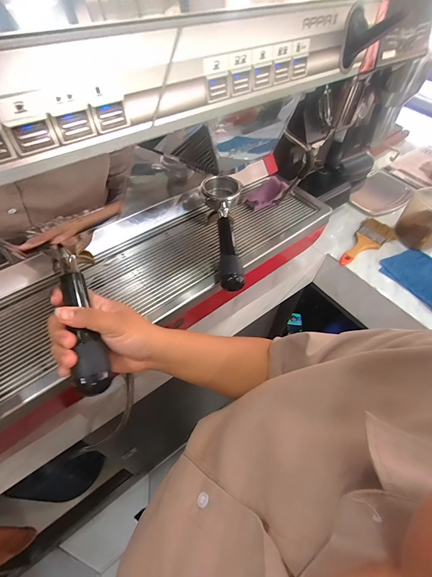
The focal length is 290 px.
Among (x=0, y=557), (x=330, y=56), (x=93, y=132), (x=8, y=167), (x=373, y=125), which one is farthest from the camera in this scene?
(x=373, y=125)

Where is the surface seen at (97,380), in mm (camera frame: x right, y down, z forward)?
(-116, 90, 287)

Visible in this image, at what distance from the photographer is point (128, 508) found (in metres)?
1.213

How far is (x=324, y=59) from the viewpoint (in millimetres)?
368

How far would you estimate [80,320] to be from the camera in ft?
0.951

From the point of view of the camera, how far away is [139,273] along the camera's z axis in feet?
1.611

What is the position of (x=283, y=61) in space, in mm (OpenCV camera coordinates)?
(71, -238, 310)

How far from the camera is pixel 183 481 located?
0.284 meters

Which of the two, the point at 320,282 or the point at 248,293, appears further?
the point at 320,282

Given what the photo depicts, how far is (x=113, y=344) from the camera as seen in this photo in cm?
30.9

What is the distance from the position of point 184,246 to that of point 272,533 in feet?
1.356

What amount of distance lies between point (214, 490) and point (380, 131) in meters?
1.060

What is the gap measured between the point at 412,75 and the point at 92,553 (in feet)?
6.099

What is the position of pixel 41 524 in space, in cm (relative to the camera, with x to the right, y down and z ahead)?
(-61.2, 82.6, 103.6)

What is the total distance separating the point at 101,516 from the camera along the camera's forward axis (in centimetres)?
118.0

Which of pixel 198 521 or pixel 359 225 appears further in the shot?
pixel 359 225

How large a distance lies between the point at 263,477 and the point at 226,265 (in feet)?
0.908

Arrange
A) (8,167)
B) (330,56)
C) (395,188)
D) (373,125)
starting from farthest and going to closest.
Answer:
(395,188) > (373,125) > (330,56) > (8,167)

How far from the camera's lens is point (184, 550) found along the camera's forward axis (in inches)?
9.04

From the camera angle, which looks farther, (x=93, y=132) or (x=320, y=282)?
(x=320, y=282)

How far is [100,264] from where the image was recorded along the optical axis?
18.78 inches

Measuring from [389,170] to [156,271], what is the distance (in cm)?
96.5

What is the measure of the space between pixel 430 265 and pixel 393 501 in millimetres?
779
